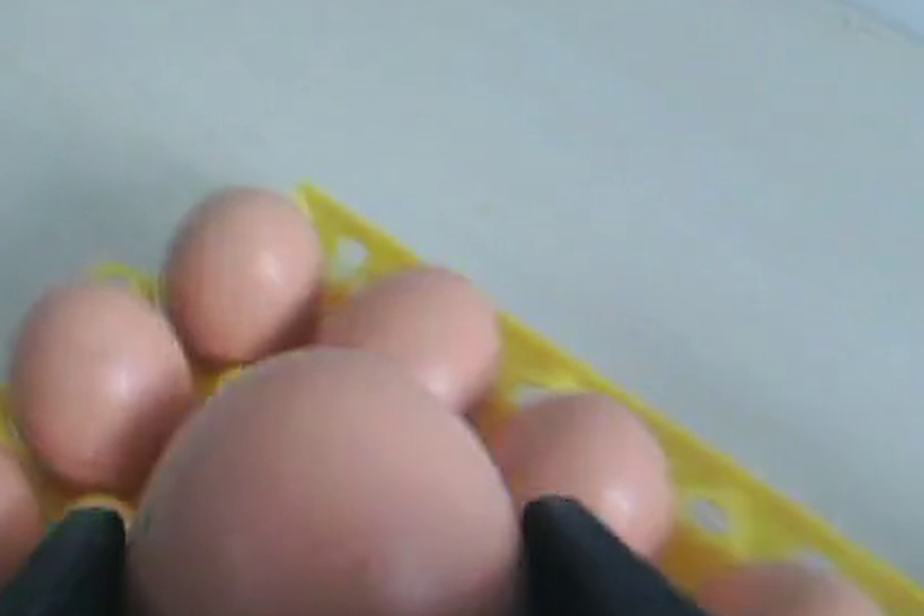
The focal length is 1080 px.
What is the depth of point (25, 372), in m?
0.241
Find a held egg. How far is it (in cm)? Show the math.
Location: (320, 456)
Edge pixels: (124, 600), (522, 600)
Size in pixels = 522 - 124 = 398 px
Physical size ≈ 3.8 cm
Depth = focal length * physical size / size in pixels = 1080 * 3.8 / 398 = 10.3 cm
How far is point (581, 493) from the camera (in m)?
0.222
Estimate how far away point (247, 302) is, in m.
0.262
